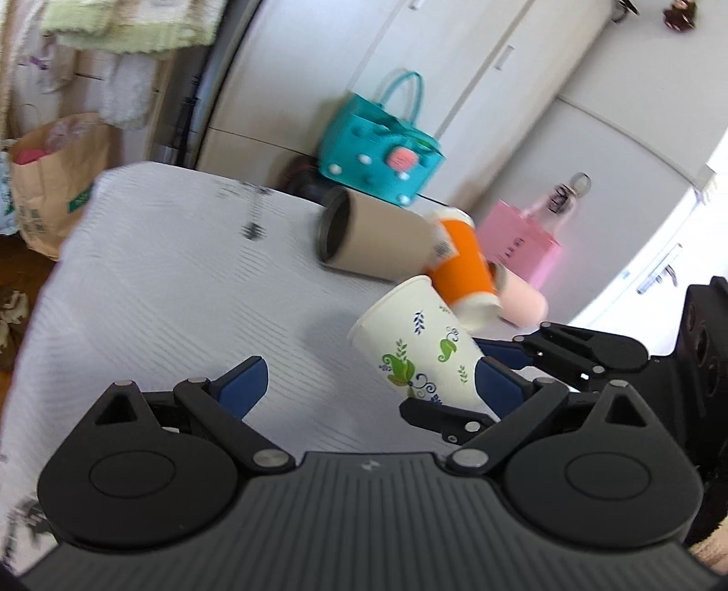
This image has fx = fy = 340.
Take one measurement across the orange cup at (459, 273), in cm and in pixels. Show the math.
Physical size: about 14.5 cm
Edges: (438, 212), (479, 327)
Size in the image = sqrt((479 - 438)^2 + (327 - 212)^2) = 122 px
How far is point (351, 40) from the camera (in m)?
0.751
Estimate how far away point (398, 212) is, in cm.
32.7
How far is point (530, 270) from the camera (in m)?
0.971
